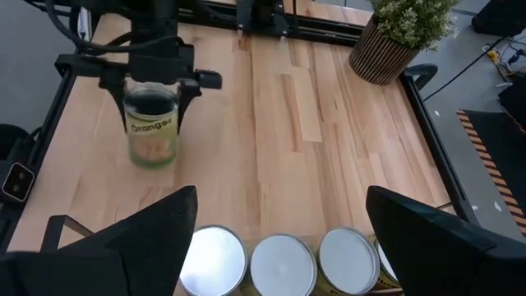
How far is the green can at column 152, row 127 beyond where the jaws currently end, along the gripper axis? Measure in cm. Digits only. Answer: 24.1
Do I correct left or right to get aligned with the green can at column 152, row 127? Answer: left
